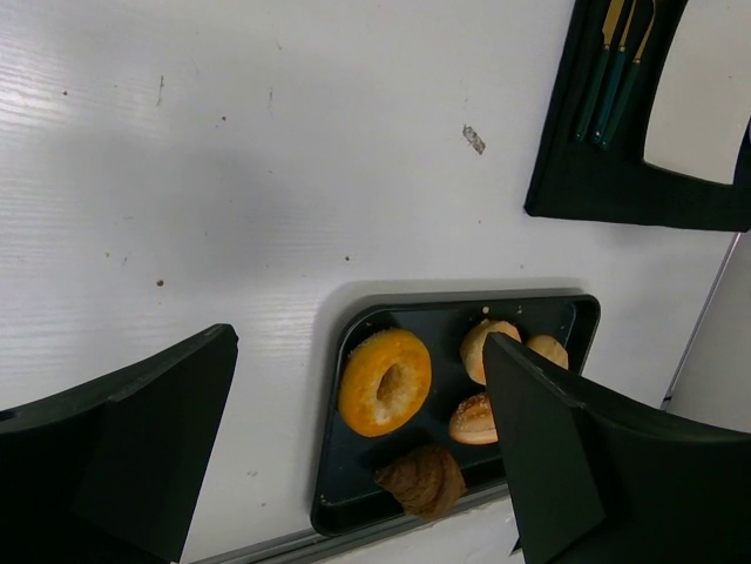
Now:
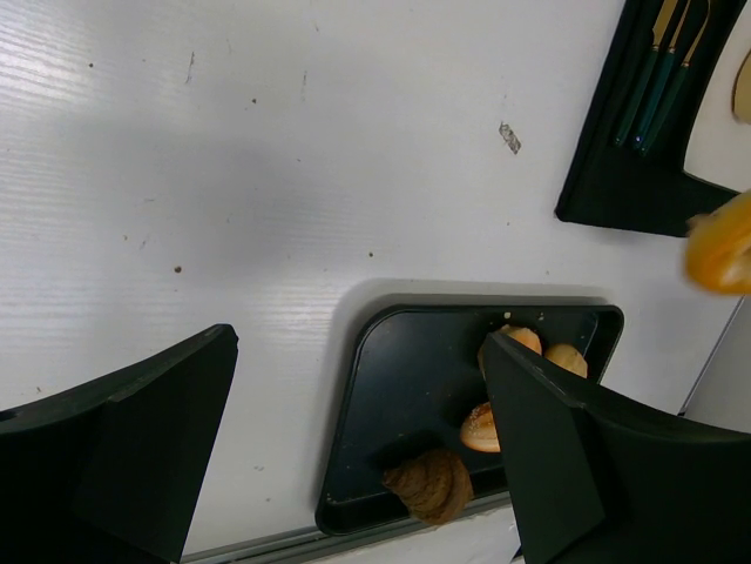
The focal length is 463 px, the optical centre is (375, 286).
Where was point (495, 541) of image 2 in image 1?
[493, 534]
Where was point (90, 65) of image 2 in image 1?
[64, 93]
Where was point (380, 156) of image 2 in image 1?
[350, 164]
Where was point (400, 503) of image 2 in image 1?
[394, 500]
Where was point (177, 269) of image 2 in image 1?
[160, 283]
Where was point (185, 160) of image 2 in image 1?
[162, 178]
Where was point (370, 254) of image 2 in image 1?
[346, 258]
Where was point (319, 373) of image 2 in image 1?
[305, 376]
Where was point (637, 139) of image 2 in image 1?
[597, 133]
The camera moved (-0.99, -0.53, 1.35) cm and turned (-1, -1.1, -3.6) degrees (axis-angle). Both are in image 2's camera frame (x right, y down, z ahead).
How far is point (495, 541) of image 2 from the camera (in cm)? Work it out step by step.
Match in image 1: (493, 534)
Lens distortion: small
With the camera's turn undone = (493, 534) rotated by (1, 1.1, 3.6) degrees = (486, 532)
Parallax in x = 486 - 495 = -9 px, too small to triangulate
Estimated depth ≈ 61.8 cm
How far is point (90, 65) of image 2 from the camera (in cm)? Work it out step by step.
Match in image 1: (64, 93)
Lens distortion: small
With the camera's turn undone = (64, 93) rotated by (1, 1.1, 3.6) degrees = (87, 67)
Parallax in x = 87 - 90 = -3 px, too small to triangulate
Estimated depth ≈ 22.5 cm
